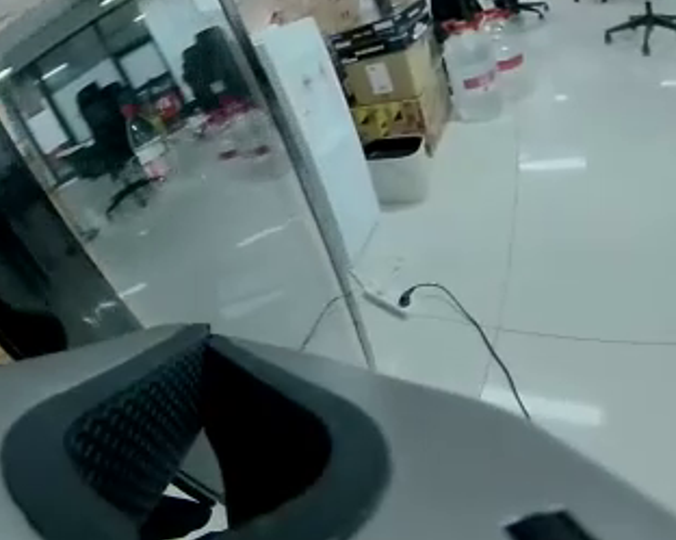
Depth to the white cabinet at (306,131), please. Answer in centimeters. Just the number.

90.9

What's the depth of the spot at (443,304) in this frame? Answer in centimeters. Just the number.

103.6

What's nearer the camera in this picture, the spot at (343,118) or the spot at (321,55)?

spot at (321,55)

